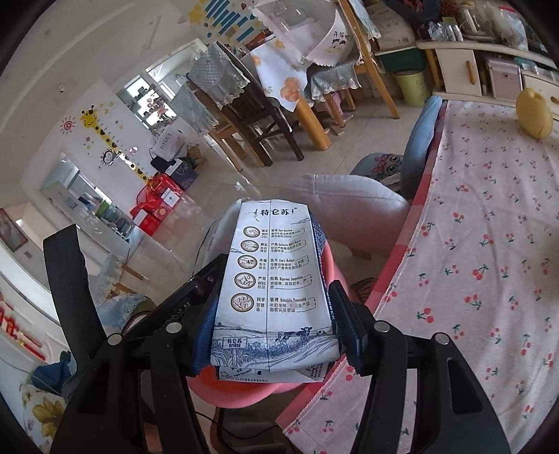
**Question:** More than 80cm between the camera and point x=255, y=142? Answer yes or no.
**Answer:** yes

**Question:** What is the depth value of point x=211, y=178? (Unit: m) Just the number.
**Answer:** 2.384

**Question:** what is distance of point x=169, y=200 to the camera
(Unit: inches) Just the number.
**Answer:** 101.8

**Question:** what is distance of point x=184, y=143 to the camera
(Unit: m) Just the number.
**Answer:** 2.762

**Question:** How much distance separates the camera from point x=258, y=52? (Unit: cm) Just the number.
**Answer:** 84.4

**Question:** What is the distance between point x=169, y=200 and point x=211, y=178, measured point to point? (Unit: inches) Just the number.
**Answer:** 28.7

